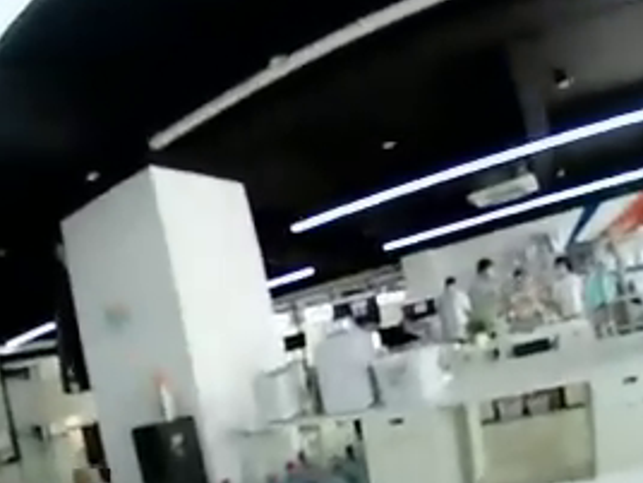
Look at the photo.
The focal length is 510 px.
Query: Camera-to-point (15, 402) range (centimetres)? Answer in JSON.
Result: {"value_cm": 448}
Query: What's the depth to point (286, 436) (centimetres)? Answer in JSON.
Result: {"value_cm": 295}
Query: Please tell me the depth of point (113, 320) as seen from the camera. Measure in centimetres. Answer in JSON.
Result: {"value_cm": 312}
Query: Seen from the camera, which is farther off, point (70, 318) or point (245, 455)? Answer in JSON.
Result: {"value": "point (70, 318)"}
